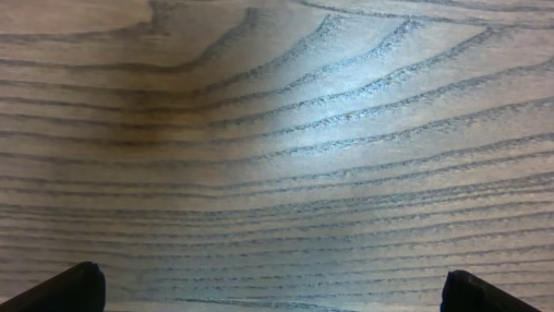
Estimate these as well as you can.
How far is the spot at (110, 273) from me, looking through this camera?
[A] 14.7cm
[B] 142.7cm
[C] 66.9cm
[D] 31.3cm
A
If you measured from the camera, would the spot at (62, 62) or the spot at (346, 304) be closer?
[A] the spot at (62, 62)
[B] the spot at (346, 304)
A
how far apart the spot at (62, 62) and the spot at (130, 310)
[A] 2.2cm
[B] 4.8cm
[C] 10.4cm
C
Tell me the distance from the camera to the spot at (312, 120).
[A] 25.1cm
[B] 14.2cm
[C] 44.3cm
B
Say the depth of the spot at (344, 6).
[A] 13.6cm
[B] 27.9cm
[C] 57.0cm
A
